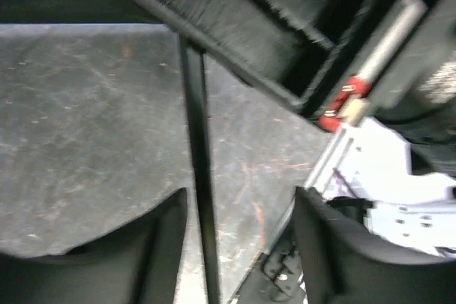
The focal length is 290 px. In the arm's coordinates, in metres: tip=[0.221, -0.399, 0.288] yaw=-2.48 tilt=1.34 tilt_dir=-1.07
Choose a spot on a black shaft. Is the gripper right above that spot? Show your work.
Black shaft: pixel (190, 55)
Where the gripper would land: (120, 251)
Offset right in the image ≈ -0.049 m, after correcting for the viewing angle (in raw pixels, the point is right of the landing spot)
Offset up in the image ≈ 0.031 m
Image right, in the arm's axes = (cos(yaw), sin(yaw)) = (cos(-2.48), sin(-2.48)) = (-0.789, -0.614)
Image up, in the arm's axes = (-sin(yaw), cos(yaw)) = (0.614, -0.789)
Move = offset right × image right + offset up × image up = -0.049 × (-0.789, -0.614) + 0.031 × (0.614, -0.789) = (0.058, 0.006) m
New position = tip + move = (0.221, -0.399) + (0.058, 0.006) = (0.279, -0.393) m
Length of the move = √(0.058² + 0.006²) = 0.058 m
Lined up (within 0.02 m)? 0.058 ≥ 0.02, so no
